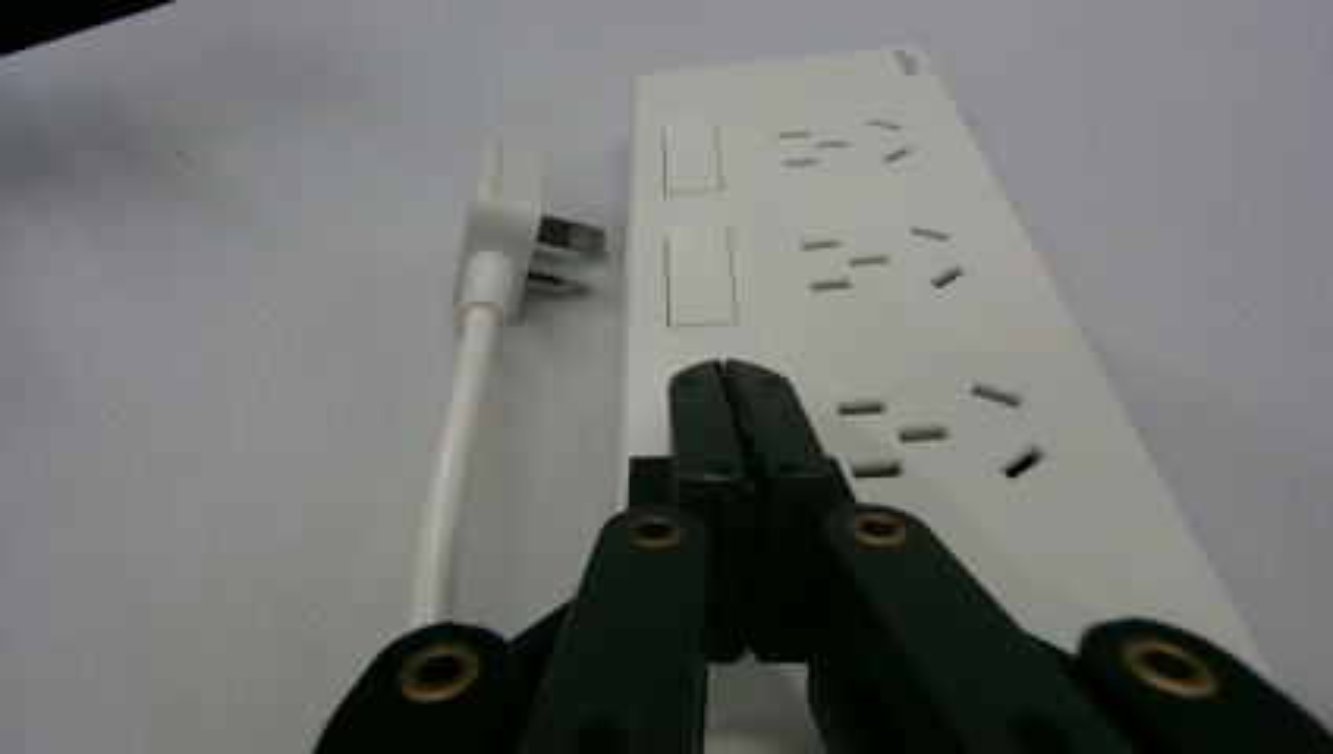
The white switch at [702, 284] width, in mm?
13 mm
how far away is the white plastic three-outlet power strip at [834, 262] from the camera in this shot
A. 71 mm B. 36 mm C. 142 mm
C.
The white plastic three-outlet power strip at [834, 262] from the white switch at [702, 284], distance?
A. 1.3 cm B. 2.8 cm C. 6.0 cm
B.
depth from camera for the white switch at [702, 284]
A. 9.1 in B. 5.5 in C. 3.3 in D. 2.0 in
B.
